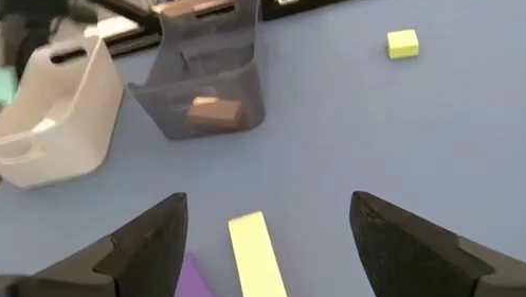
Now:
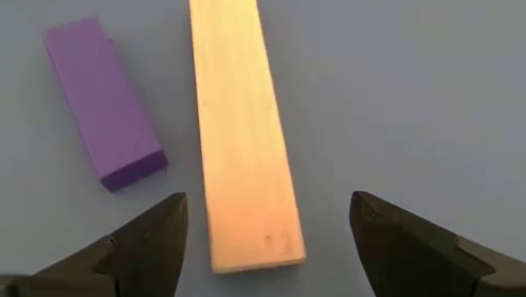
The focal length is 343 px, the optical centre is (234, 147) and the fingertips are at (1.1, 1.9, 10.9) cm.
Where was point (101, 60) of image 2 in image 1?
[191, 273]
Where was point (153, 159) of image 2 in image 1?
out of view
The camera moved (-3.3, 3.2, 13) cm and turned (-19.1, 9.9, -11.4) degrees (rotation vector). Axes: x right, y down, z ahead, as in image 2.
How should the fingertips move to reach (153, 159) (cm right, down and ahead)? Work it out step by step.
Same point in image 1: out of view, so can't triangulate
Estimated depth ≈ 12.4 cm
Right of the camera = (x − centre x) × depth / focal length = (153 − 234) × 12.4 / 343 = -2.9 cm
Down from the camera = (y − centre y) × depth / focal length = (159 − 147) × 12.4 / 343 = 0.4 cm
Offset = (right, down, depth) − fingertips = (-2.9, 0.4, 12.4) − (1.1, 1.9, 10.9) = (-4.0, -1.5, 1.5) cm
Between the fingers? no
